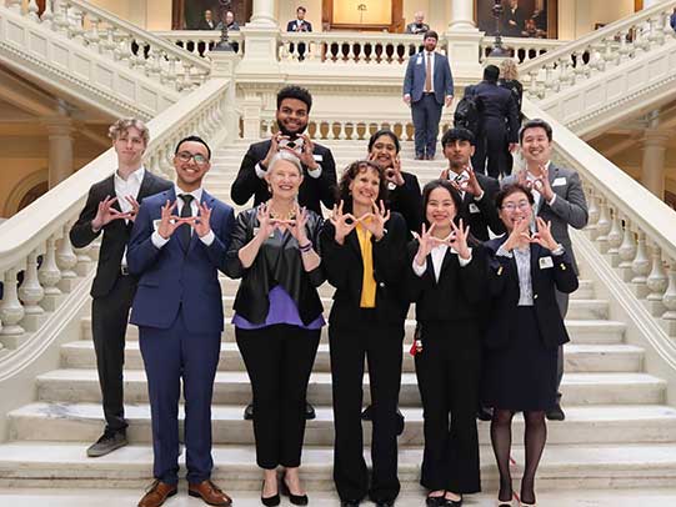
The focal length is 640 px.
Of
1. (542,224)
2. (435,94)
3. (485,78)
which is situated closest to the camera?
(542,224)

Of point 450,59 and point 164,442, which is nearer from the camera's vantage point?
point 164,442

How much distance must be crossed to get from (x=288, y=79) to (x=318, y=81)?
531 millimetres

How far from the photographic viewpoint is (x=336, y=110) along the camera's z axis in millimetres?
11516

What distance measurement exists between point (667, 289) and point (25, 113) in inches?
460

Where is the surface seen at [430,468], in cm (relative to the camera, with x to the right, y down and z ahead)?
(48, 111, 331)

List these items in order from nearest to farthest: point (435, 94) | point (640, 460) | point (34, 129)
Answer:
point (640, 460) < point (435, 94) < point (34, 129)

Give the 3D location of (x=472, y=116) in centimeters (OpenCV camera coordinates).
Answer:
(135, -137, 645)

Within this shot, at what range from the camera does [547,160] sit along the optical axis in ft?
12.5

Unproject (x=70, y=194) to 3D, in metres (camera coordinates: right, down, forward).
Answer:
(-1.92, -0.43, 4.59)

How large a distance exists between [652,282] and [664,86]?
6.78 metres

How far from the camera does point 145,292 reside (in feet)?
10.4

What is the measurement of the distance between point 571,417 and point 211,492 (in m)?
2.23

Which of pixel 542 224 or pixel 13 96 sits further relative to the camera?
pixel 13 96

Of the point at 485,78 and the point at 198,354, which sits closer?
the point at 198,354

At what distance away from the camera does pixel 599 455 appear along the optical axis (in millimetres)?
3763

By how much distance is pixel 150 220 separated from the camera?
3236 millimetres

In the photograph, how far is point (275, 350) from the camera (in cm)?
319

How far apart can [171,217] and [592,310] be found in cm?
345

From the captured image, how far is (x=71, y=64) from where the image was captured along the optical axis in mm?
9871

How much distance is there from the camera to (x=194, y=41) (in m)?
12.3

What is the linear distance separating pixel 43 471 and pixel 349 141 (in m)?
6.90

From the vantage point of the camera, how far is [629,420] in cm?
398
